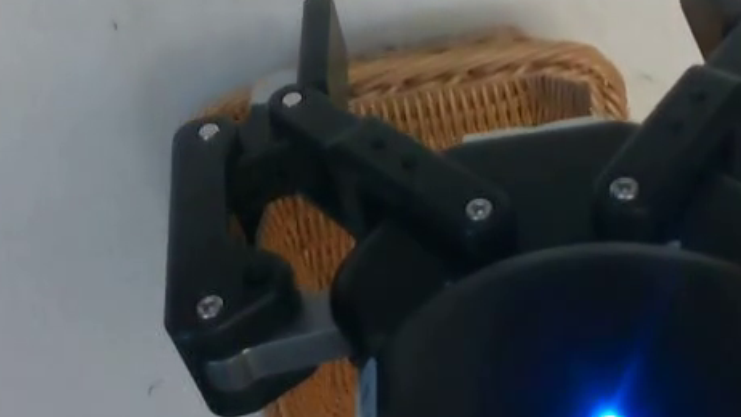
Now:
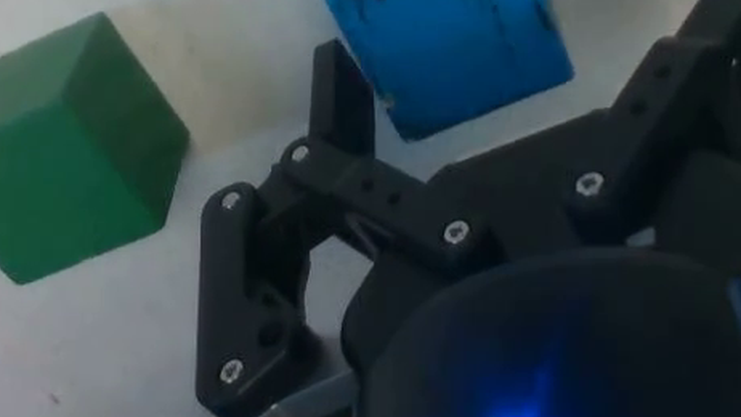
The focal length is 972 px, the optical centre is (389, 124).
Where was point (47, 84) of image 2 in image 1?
out of view
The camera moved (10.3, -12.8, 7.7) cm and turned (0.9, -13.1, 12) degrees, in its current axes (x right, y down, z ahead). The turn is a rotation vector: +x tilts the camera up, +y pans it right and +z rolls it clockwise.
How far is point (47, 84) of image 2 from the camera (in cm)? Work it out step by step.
Match in image 1: out of view, so can't triangulate
Depth by eye ≈ 26.3 cm
